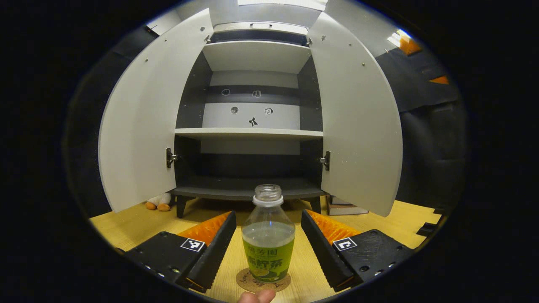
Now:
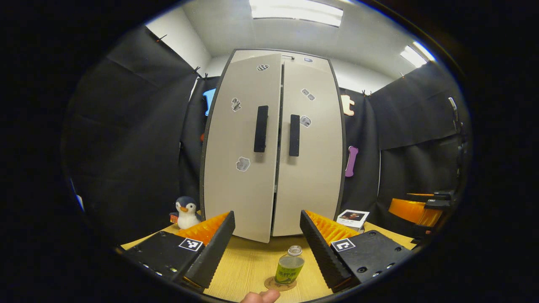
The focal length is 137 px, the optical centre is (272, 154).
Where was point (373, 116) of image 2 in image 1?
hidden
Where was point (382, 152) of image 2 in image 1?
hidden
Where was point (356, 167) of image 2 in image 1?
hidden
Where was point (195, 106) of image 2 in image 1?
hidden
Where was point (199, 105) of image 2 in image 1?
hidden
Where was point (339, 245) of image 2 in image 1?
on the gripper
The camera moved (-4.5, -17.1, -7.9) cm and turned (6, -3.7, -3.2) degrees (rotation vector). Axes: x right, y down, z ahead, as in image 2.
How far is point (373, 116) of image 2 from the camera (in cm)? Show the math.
Match in image 1: hidden, so can't triangulate
Depth by eye ≈ 95.6 cm
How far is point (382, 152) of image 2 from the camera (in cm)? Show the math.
Match in image 1: hidden, so can't triangulate
Depth by eye ≈ 90.0 cm
